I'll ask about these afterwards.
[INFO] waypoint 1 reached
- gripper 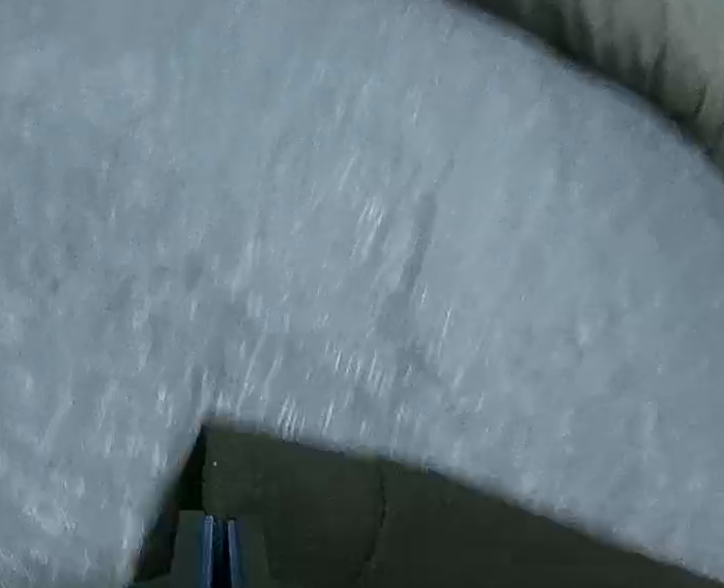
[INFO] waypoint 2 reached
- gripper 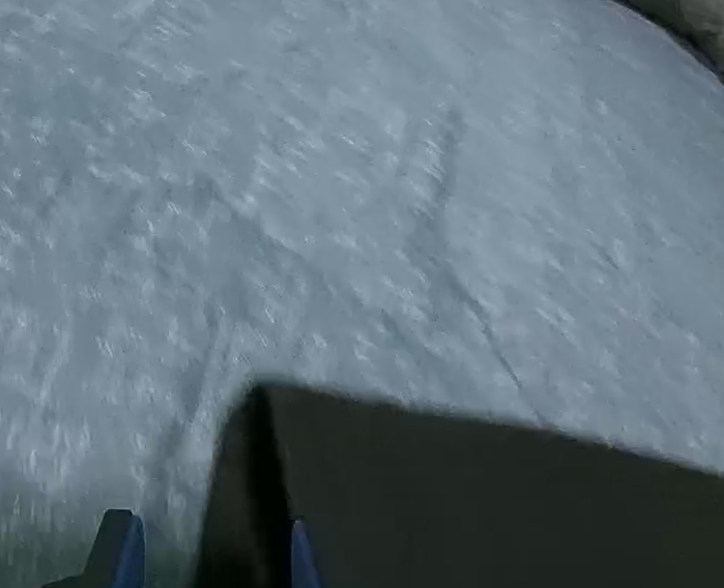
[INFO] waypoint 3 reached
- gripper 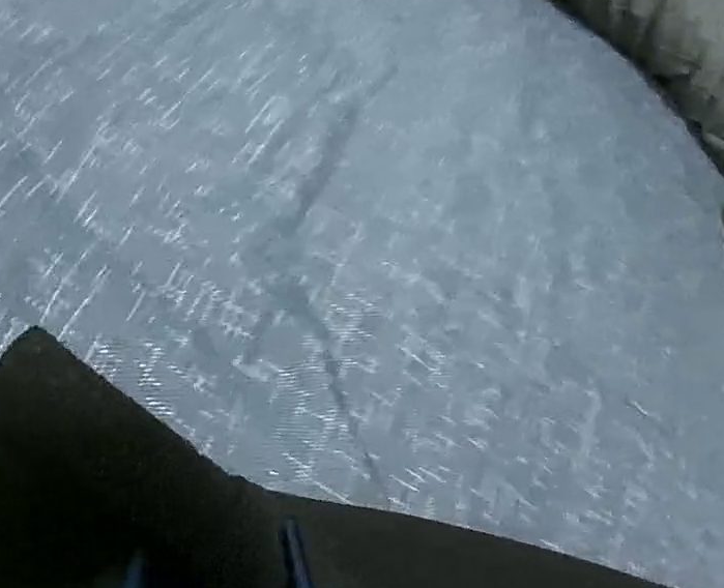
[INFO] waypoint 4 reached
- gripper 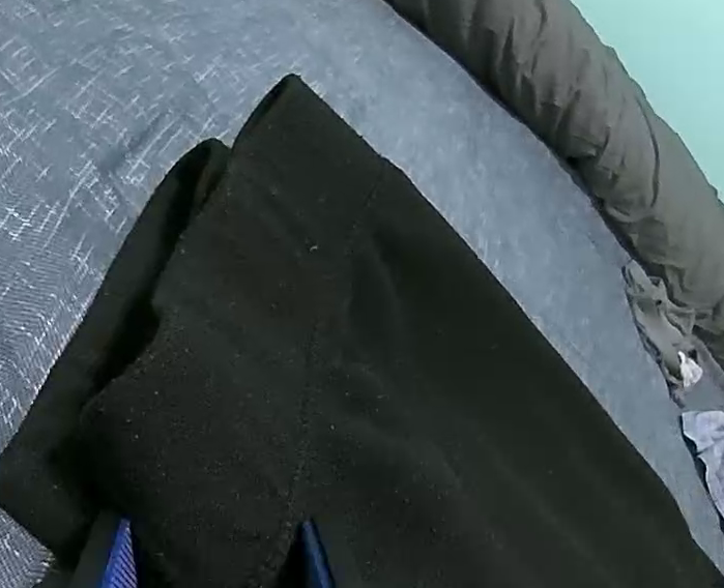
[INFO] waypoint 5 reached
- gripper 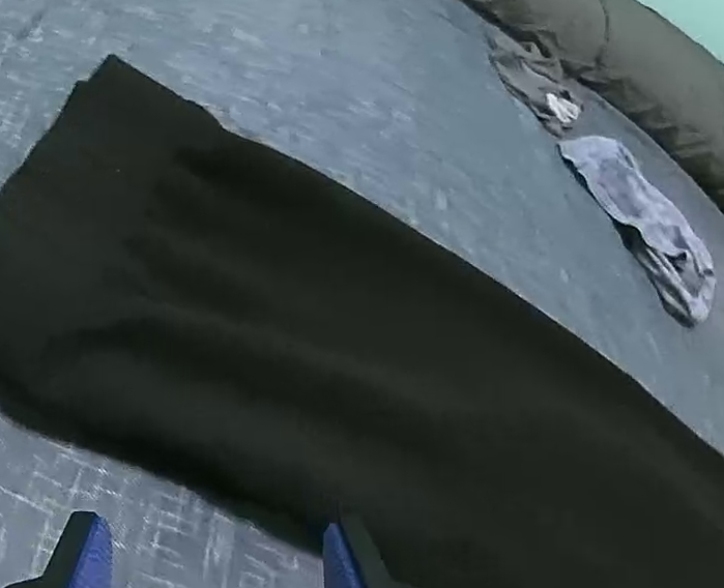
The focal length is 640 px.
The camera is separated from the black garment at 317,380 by 28.9 cm.
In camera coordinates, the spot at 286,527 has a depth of 26.8 cm.
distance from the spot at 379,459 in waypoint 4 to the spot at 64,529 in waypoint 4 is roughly 8.4 cm
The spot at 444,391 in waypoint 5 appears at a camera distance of 34.5 cm.
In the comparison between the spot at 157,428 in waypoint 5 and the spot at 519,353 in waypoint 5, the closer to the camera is the spot at 157,428 in waypoint 5.
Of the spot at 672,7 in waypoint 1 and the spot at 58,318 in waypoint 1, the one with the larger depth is the spot at 672,7 in waypoint 1.
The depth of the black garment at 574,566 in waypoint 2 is 21.2 cm.
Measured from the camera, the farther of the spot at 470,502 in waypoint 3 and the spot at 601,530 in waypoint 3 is the spot at 601,530 in waypoint 3.
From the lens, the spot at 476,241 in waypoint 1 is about 36.8 cm away.
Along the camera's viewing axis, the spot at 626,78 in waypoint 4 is 78.2 cm out.
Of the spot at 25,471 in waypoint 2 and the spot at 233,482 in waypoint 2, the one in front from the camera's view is the spot at 25,471 in waypoint 2.
